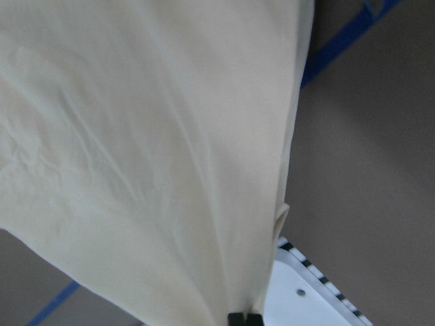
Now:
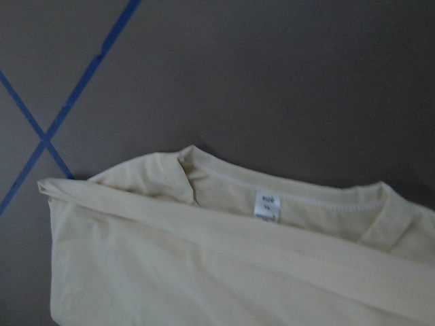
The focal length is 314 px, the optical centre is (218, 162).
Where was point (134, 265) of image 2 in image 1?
out of view
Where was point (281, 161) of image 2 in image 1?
out of view
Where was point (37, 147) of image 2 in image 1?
out of view
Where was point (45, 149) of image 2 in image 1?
out of view
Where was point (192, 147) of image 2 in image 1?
out of view
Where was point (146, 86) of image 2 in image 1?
out of view
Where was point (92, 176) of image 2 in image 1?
out of view
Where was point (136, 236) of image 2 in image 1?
out of view
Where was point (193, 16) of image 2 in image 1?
out of view
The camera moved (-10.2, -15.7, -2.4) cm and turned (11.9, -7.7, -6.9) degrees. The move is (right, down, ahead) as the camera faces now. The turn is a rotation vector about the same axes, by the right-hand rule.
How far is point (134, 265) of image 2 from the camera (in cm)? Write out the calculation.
In image 1: out of view, so can't triangulate
Depth by eye ≈ 31.9 cm
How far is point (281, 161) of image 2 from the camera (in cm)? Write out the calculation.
In image 1: out of view, so can't triangulate
Depth by eye ≈ 24.8 cm
